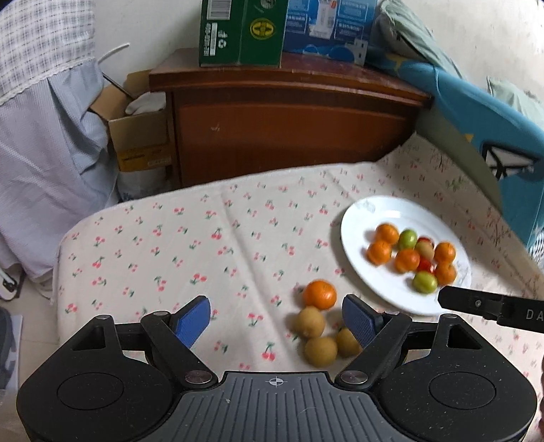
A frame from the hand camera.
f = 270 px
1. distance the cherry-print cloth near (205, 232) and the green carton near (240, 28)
27.5 centimetres
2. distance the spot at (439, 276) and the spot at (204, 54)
42.2 centimetres
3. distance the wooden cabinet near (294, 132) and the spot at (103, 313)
38.2 centimetres
